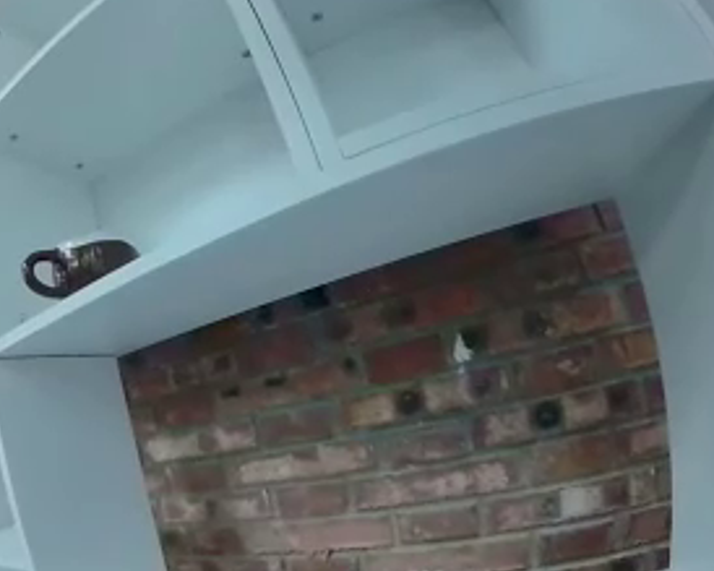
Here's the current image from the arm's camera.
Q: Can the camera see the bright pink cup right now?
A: No
